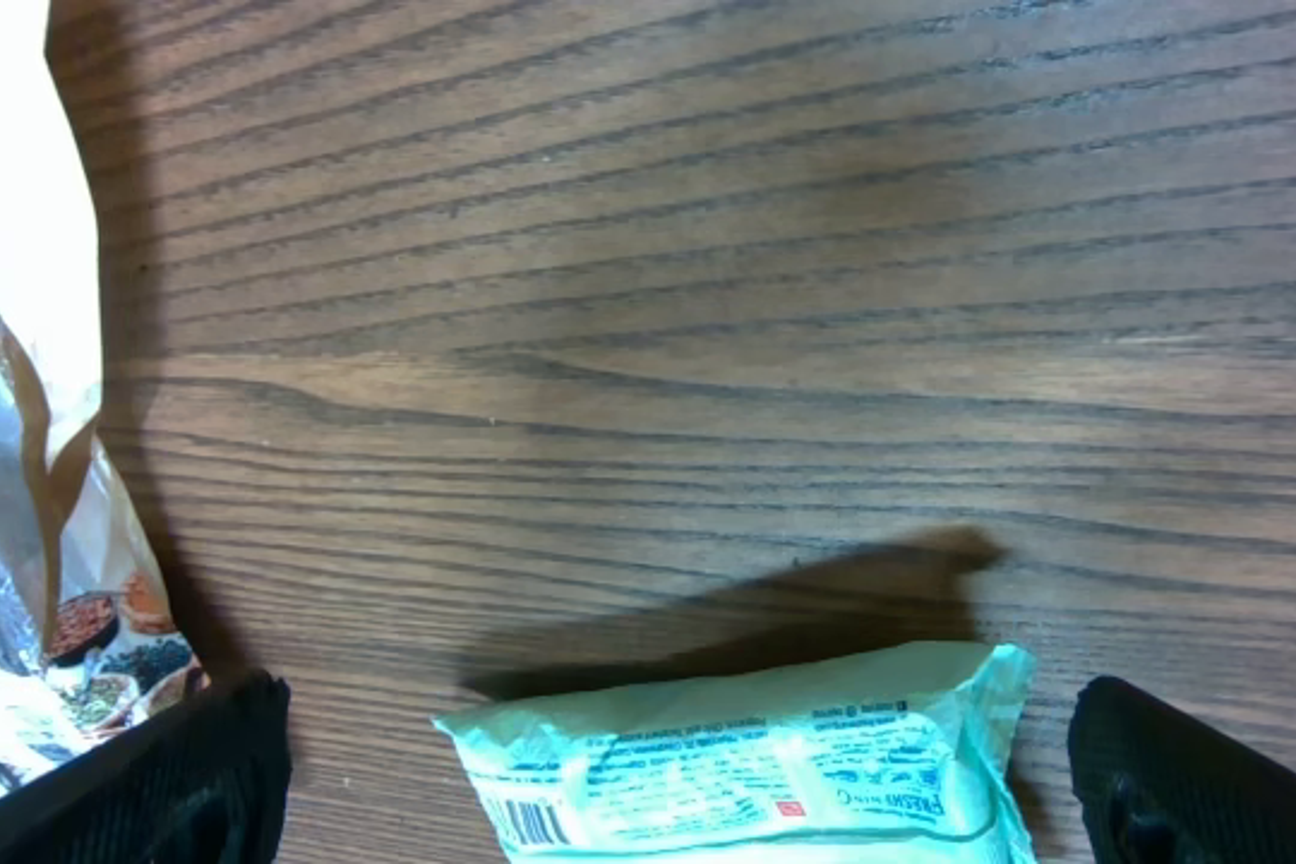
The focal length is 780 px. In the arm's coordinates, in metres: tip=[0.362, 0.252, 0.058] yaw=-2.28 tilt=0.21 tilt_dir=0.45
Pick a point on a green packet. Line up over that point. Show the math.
Green packet: pixel (826, 764)
Going straight down, the gripper lands at: (763, 498)
Error right in the picture ≈ 0.016 m
Error up in the picture ≈ -0.039 m
Picture right, in the arm's axes = (cos(yaw), sin(yaw)) = (cos(-2.28), sin(-2.28)) = (-0.651, -0.759)
Picture up, in the arm's axes = (-sin(yaw), cos(yaw)) = (0.759, -0.651)
Move = error right × picture right + error up × picture up = 0.016 × (-0.651, -0.759) + (-0.039) × (0.759, -0.651) = (-0.040, 0.013) m
New position = tip + move = (0.362, 0.252) + (-0.040, 0.013) = (0.322, 0.265) m
Length of the move = √((-0.040)² + 0.013²) = 0.042 m
Lined up before moving (within 0.02 m)? 0.042 ≥ 0.02, so no
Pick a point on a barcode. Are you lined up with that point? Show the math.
Barcode: pixel (526, 819)
Going straight down, the gripper lands at: (763, 498)
Error right in the picture ≈ -0.044 m
Error up in the picture ≈ -0.065 m
Picture right, in the arm's axes = (cos(yaw), sin(yaw)) = (cos(-2.28), sin(-2.28)) = (-0.651, -0.759)
Picture up, in the arm's axes = (-sin(yaw), cos(yaw)) = (0.759, -0.651)
Move = error right × picture right + error up × picture up = -0.044 × (-0.651, -0.759) + (-0.065) × (0.759, -0.651) = (-0.021, 0.076) m
New position = tip + move = (0.362, 0.252) + (-0.021, 0.076) = (0.341, 0.328) m
Length of the move = √((-0.021)² + 0.076²) = 0.079 m
Lined up (within 0.02 m)? 0.079 ≥ 0.02, so no
